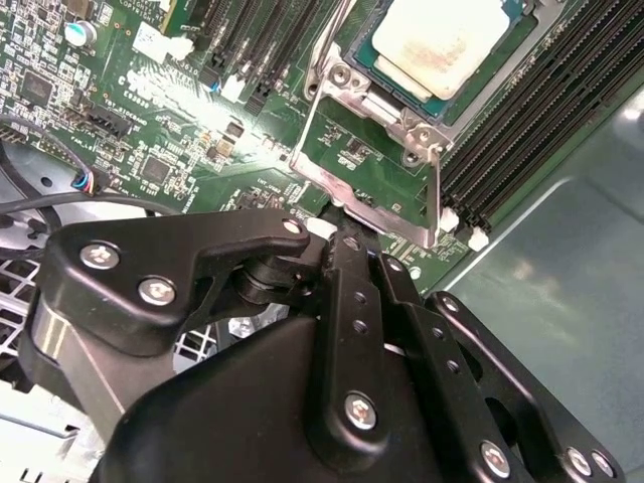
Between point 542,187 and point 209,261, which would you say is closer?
point 209,261

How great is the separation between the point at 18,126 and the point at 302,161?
13.2cm

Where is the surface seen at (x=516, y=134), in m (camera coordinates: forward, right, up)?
(0.183, 0.091, 0.049)

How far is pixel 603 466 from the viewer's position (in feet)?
0.269

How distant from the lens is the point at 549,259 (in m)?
0.176

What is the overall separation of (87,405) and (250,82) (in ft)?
0.432

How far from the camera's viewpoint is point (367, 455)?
0.058m

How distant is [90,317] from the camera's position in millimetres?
65

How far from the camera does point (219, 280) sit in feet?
0.317

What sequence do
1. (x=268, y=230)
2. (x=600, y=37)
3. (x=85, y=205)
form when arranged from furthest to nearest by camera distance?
(x=85, y=205) > (x=600, y=37) > (x=268, y=230)

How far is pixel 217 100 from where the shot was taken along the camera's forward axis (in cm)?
17.7

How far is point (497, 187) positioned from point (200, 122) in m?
0.147

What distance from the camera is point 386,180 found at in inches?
7.78

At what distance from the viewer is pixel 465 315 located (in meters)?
0.118

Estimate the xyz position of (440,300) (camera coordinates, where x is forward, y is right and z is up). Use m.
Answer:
(0.121, 0.036, -0.018)

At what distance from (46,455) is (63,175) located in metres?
0.136

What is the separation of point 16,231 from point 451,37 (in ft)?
0.803

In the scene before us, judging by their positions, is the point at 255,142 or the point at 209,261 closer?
the point at 209,261

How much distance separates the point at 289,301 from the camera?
4.46 inches

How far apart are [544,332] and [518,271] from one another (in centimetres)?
3.5

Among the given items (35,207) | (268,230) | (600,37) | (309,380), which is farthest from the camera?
(35,207)

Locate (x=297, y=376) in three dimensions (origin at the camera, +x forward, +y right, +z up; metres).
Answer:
(0.071, -0.004, -0.024)
